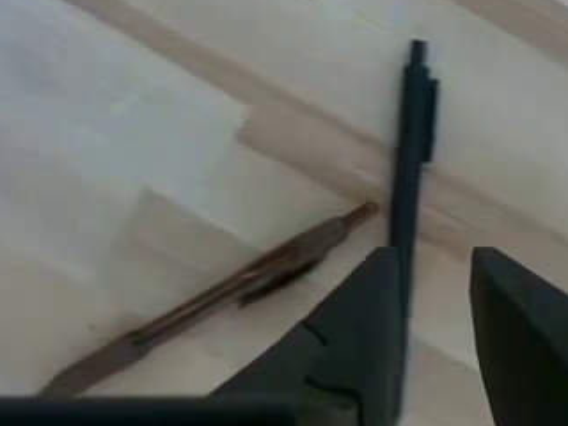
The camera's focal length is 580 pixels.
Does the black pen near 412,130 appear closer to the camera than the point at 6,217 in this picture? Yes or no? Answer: Yes
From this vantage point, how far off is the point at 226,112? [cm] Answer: 21.6 centimeters
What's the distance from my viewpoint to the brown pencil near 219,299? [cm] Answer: 22.2 centimeters
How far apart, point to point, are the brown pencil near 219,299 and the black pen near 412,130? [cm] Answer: 9.4 centimeters
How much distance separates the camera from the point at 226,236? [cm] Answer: 22.1 centimeters
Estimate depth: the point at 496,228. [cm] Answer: 20.3 centimeters
